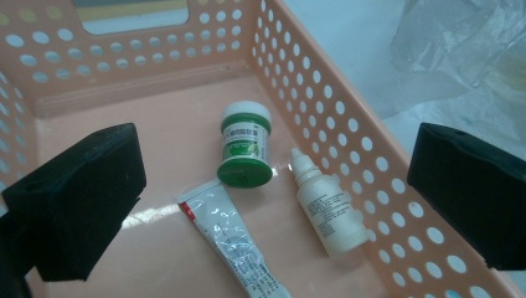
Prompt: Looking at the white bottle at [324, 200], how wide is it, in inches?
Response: 1.1 in

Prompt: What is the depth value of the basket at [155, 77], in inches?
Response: 9.9 in

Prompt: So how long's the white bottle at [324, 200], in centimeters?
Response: 8.0 cm

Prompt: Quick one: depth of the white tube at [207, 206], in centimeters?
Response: 18.6 cm

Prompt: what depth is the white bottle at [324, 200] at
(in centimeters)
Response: 17.9 cm

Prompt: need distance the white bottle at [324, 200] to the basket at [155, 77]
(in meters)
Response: 0.187 m

